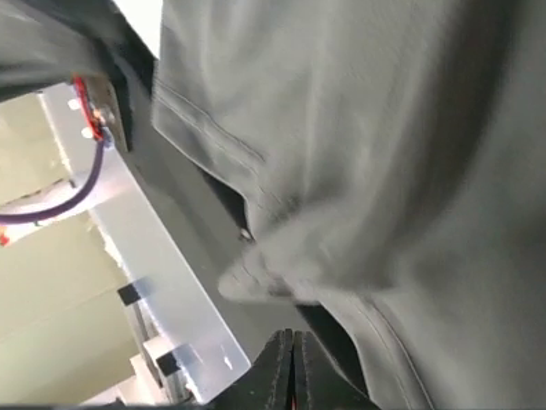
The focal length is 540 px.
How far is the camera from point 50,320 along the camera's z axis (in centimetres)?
132.8

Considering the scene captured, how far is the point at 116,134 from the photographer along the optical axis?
1.274ft

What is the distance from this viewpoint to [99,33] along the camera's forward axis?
16.3 cm

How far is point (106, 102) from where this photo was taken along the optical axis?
14.30 inches

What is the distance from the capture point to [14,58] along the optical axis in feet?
0.54

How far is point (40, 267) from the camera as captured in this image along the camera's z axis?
1.28 metres

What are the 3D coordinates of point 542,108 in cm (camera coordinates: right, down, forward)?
(5.3, -1.9, 10.4)

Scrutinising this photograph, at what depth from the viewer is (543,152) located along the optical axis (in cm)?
10.6

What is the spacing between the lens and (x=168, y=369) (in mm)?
660

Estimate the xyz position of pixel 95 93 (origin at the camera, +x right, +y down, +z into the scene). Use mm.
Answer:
(-120, -75, 370)

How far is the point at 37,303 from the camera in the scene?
1.30 metres

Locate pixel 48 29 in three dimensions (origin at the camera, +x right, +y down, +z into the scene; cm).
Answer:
(-6.5, -5.1, 16.0)
